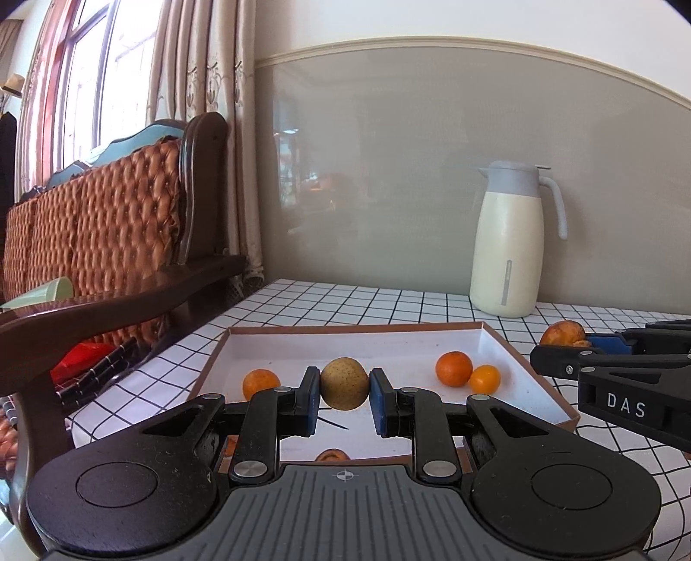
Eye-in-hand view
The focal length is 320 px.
Taking depth into account, point 502,145 and point 402,211 are 26.5 cm apart.
The z-distance from the camera to point 502,145 is 56.0 cm.
The estimated depth of point 433,29 from the camera is 51.9 cm.
